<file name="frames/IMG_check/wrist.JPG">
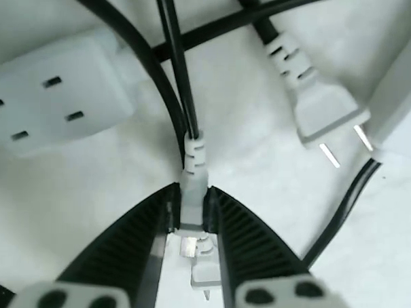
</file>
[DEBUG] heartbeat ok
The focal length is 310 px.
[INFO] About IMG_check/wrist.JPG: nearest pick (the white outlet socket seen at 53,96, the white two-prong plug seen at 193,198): the white outlet socket
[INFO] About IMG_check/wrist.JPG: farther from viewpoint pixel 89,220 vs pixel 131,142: pixel 89,220
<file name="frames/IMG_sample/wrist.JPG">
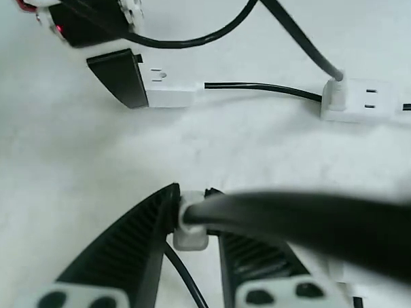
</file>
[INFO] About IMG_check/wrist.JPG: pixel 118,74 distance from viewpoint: 103 millimeters
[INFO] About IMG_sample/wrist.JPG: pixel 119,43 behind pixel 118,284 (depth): 82 millimeters
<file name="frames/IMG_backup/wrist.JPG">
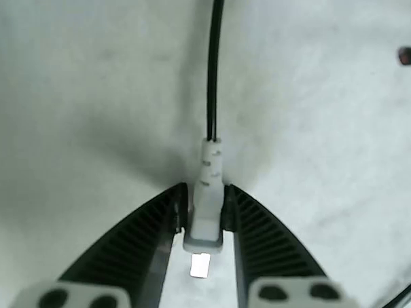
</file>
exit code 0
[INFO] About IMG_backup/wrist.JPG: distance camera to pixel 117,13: 104 millimeters
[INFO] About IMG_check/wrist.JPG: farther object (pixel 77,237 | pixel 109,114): pixel 77,237
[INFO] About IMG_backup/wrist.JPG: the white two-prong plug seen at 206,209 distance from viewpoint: 120 millimeters
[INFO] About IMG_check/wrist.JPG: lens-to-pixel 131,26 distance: 99 millimeters
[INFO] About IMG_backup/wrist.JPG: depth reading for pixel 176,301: 155 millimeters
